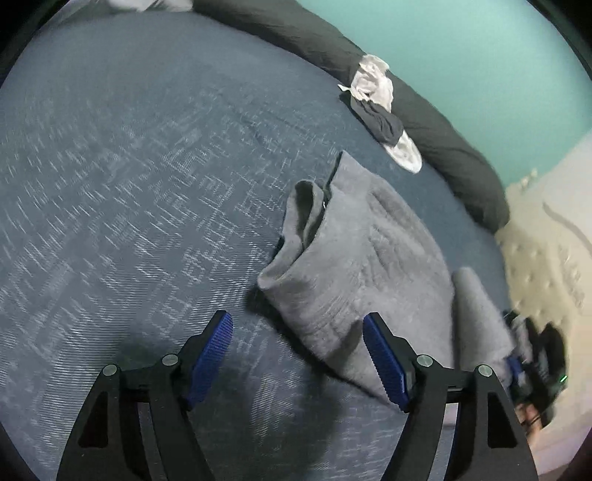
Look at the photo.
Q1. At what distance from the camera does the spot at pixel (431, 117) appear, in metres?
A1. The camera is 0.713 metres from the spot at pixel (431, 117).

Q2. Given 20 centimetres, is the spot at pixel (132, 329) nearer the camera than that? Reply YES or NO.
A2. YES

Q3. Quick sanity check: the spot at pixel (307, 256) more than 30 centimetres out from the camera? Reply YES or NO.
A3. NO

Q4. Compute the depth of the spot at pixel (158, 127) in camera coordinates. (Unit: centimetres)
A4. About 15.3 centimetres from the camera.

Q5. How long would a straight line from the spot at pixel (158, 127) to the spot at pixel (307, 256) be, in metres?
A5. I get 0.173 metres.

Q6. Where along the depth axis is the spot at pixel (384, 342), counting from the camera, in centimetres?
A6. Maybe 9.0 centimetres.

